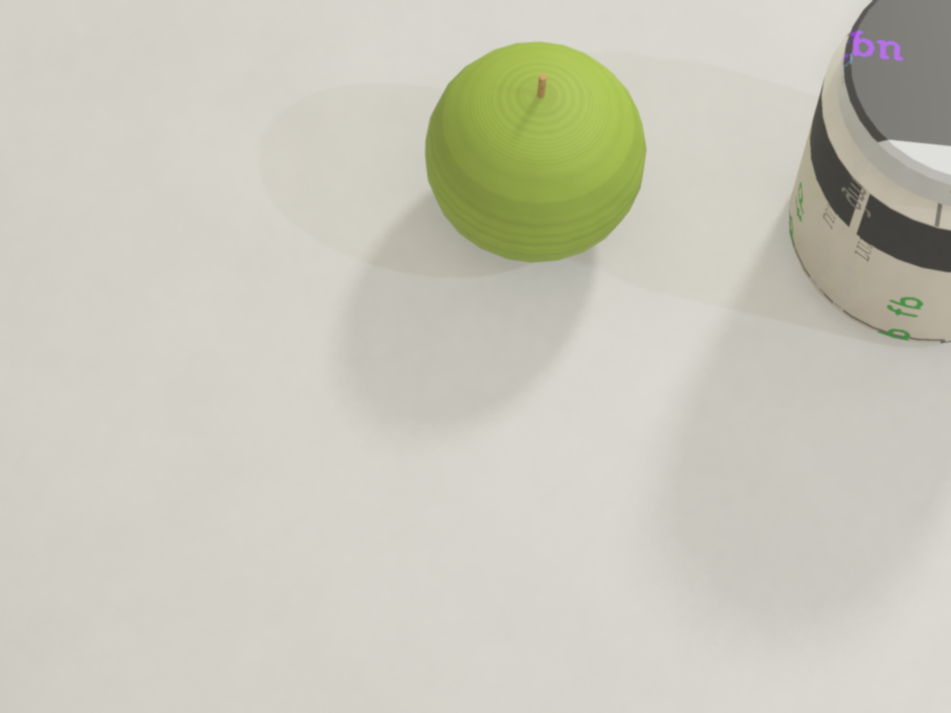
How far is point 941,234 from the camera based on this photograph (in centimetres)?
71.5

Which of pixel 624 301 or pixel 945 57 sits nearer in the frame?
pixel 945 57

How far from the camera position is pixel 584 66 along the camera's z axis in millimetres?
753

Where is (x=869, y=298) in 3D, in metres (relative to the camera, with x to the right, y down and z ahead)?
(0.126, -0.019, 0.760)

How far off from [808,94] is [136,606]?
0.960 feet

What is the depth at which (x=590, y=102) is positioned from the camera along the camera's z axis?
0.744 m

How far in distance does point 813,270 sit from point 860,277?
25 mm

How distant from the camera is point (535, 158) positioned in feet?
2.416

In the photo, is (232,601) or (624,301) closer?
(232,601)

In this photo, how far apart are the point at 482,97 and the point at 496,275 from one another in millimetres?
69

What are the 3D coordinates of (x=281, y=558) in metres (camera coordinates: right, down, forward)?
(-0.060, 0.063, 0.737)

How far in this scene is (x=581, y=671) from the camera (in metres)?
0.723

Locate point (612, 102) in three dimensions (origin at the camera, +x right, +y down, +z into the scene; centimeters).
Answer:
(4.3, -8.0, 74.9)

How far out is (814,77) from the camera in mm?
828

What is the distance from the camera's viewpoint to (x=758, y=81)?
0.827m

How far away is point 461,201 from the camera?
2.462ft

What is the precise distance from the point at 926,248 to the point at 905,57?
58 mm

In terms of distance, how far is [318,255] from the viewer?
789mm

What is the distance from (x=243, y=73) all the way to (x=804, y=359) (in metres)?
0.217

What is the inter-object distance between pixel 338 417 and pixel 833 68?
0.626 feet
